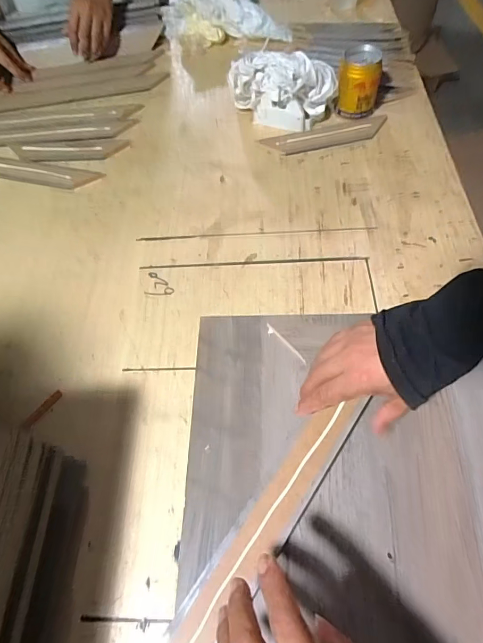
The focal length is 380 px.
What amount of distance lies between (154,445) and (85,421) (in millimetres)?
89

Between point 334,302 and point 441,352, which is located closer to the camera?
point 441,352

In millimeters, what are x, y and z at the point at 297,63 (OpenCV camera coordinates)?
(81, -379, 554)

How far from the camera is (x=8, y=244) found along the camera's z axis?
566 millimetres

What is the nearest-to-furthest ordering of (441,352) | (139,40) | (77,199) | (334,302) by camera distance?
1. (441,352)
2. (334,302)
3. (77,199)
4. (139,40)

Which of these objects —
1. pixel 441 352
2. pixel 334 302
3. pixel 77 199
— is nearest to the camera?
pixel 441 352

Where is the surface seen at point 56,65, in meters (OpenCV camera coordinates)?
(-0.377, -0.521, 0.761)

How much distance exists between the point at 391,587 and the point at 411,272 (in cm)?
34.6

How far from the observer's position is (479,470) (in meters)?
0.354

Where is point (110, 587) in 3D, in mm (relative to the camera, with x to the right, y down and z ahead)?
(-121, 247, 352)

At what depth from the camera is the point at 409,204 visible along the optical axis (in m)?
0.547

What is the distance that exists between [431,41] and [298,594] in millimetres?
2598

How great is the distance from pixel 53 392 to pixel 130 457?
0.403 feet

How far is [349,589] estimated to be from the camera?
324mm

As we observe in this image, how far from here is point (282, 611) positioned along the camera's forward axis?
0.227m

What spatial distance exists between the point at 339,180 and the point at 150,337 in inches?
14.46

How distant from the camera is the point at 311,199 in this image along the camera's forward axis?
568 mm

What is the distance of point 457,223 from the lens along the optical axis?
521 mm

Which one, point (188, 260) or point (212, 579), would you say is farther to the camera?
point (188, 260)

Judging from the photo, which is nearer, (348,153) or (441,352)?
(441,352)

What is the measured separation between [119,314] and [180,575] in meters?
0.300

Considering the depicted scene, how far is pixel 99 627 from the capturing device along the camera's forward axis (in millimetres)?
333

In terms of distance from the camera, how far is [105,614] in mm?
339
